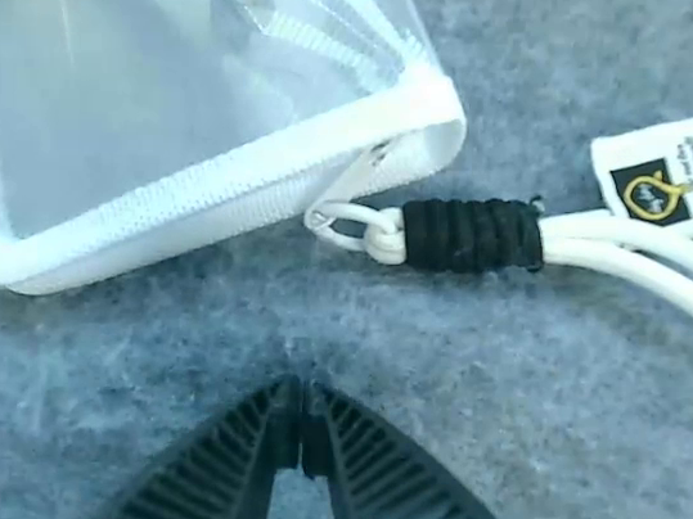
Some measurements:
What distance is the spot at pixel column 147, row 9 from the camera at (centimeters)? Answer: 16.2 cm
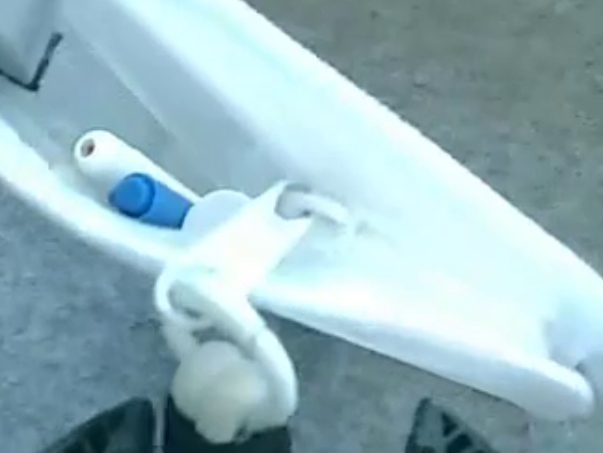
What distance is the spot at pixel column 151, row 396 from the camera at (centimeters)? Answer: 29.4 cm
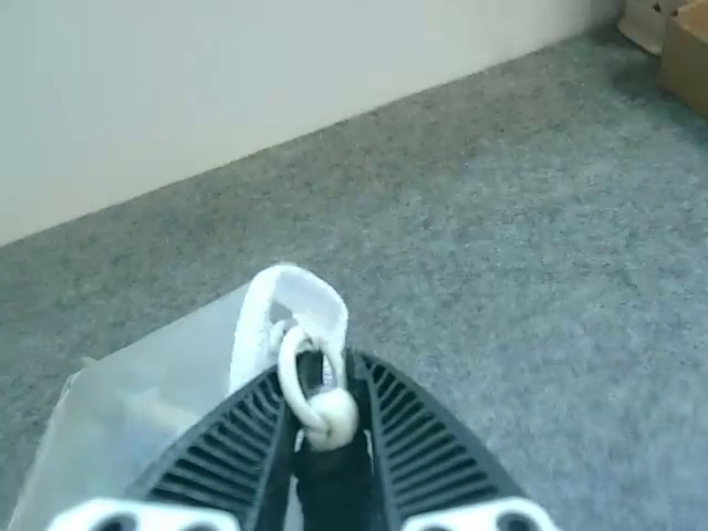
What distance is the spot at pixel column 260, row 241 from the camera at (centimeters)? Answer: 34.5 cm
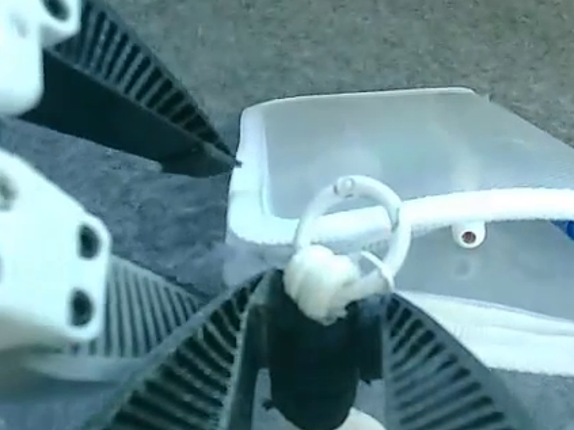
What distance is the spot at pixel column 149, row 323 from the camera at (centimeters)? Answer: 11.6 cm
